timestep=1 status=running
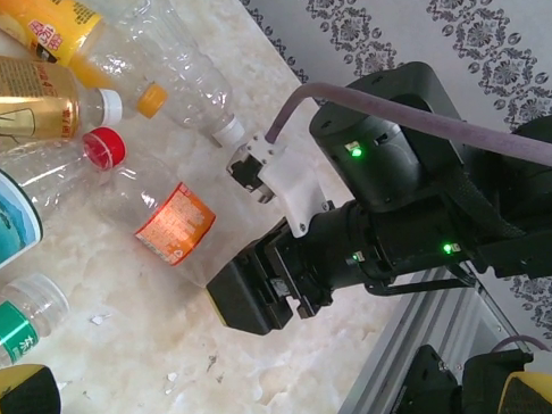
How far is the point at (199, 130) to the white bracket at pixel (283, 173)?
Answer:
19.8cm.
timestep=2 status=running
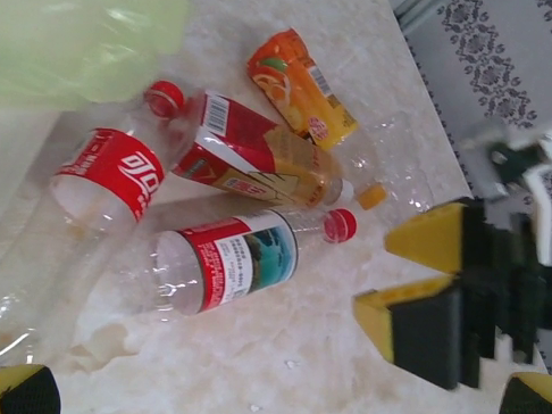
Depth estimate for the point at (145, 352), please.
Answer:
31.6cm.
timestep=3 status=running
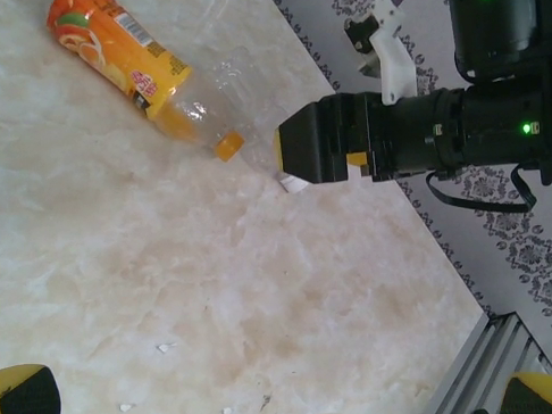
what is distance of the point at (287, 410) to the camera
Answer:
38.2cm.
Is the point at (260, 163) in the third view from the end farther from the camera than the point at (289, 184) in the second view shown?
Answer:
Nope.
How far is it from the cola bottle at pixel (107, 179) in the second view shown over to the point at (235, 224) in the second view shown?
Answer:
9.7cm.
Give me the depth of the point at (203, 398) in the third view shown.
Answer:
34.5cm.
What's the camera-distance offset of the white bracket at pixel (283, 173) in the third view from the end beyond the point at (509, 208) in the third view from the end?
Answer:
8.4cm.
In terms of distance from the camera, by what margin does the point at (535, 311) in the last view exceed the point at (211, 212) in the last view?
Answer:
22.7cm.
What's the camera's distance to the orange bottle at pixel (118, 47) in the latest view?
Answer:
39.6cm.
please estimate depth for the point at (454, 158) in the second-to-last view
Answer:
70.2cm.
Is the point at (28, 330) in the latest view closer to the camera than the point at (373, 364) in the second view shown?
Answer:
Yep.
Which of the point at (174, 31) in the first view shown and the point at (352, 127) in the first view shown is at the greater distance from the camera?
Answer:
The point at (174, 31) in the first view shown.
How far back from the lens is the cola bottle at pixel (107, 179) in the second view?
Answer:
28.3cm.
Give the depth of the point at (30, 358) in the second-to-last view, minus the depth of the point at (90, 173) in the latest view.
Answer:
-10.7cm.
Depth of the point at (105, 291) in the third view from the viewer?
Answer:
34.0cm.
